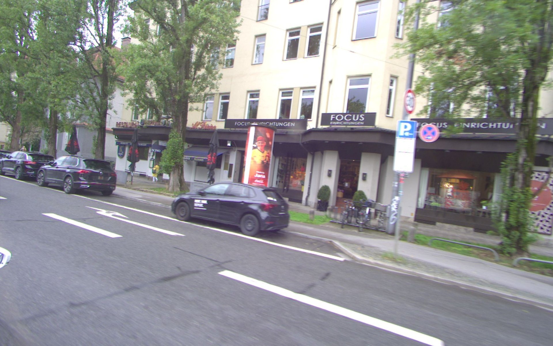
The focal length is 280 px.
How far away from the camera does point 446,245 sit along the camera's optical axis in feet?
33.9

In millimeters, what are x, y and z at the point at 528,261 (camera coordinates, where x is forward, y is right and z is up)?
(8630, 7604, -2351)

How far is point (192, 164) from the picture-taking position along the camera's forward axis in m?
25.2

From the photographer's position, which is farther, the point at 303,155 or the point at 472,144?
the point at 303,155

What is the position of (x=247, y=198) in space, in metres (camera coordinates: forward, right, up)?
(8.28, -0.88, -0.49)

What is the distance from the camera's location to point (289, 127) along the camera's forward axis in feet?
62.5

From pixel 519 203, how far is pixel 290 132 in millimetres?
13128

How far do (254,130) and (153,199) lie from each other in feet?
19.4

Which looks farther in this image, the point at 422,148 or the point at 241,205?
the point at 422,148

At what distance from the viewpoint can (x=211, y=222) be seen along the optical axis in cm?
985

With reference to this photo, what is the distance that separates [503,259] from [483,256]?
0.65 m

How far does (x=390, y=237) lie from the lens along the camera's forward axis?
10.2 meters

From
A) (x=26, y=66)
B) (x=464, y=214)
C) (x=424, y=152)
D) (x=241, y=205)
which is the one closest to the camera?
(x=241, y=205)

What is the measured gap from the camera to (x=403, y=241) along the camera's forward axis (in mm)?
9901

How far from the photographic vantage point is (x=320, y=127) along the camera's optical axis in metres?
18.6

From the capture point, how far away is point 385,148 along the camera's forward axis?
51.4 ft

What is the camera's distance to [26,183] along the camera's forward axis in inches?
568

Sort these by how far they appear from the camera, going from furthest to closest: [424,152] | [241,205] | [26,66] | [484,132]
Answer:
1. [26,66]
2. [424,152]
3. [484,132]
4. [241,205]

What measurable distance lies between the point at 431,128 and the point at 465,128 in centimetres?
257

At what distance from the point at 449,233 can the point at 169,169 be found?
1520 cm

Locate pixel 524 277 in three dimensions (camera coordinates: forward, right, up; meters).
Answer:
(6.78, 5.89, -2.22)

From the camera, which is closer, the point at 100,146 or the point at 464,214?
the point at 464,214

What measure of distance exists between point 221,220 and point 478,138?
12.6m
